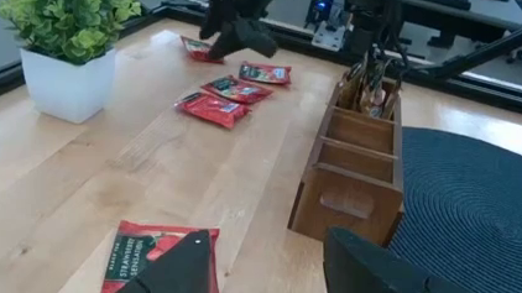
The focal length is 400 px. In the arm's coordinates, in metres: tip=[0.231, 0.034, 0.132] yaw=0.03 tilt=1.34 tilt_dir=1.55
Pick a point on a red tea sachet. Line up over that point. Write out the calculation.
Red tea sachet: pixel (205, 106)
Where the gripper would land: below the picture
Gap right in the picture ~ -0.011 m
Gap up in the picture ~ 0.351 m
Picture right, in the arm's axes = (cos(yaw), sin(yaw)) = (cos(0.03), sin(0.03)) = (1.000, 0.030)
Picture up, in the arm's axes = (-sin(yaw), cos(yaw)) = (-0.030, 1.000)
Move = gap right * picture right + gap up * picture up = -0.011 * (1.000, 0.030) + 0.351 * (-0.030, 1.000) = (-0.022, 0.351) m
New position = tip + move = (0.231, 0.034) + (-0.022, 0.351) = (0.209, 0.385) m
Distance to move = sqrt((-0.022)**2 + 0.351**2) = 0.352 m
Lined up already (within 0.02 m)? 0.352 >= 0.02, so no
